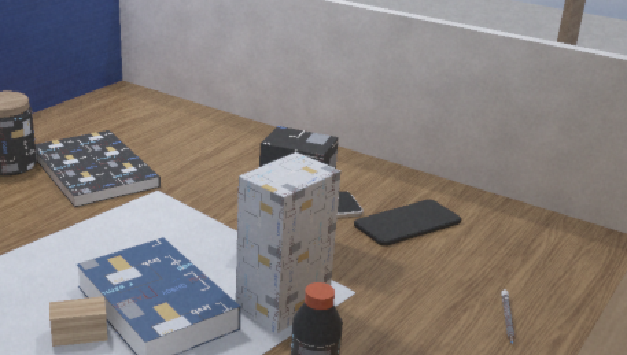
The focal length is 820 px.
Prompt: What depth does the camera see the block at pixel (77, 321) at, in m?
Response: Estimated at 0.904 meters.

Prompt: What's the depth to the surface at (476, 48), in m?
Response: 1.265 meters, roughly.

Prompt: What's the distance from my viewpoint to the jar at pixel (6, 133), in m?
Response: Roughly 1.240 meters.

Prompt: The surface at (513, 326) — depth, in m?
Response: Somewhere near 1.015 meters.

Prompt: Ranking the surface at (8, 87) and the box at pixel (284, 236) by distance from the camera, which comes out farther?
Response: It's the surface at (8, 87).

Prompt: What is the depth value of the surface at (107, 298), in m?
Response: The camera is 0.943 meters from the surface at (107, 298).

